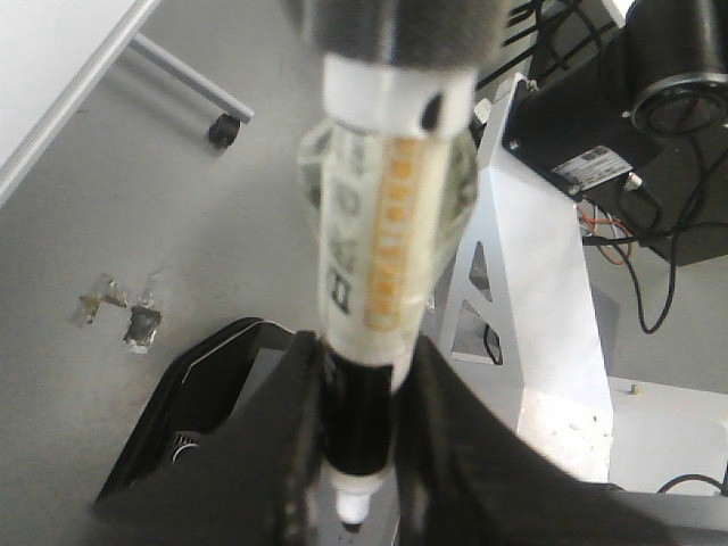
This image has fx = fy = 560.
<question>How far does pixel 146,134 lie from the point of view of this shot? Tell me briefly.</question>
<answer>Estimated at 42.9 in.</answer>
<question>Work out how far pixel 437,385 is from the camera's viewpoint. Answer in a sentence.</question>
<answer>It's roughly 3.8 in from the lens.</answer>
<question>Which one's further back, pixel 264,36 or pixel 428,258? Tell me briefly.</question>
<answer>Probably pixel 264,36.</answer>
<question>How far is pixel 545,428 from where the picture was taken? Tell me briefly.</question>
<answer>About 21.5 in.</answer>
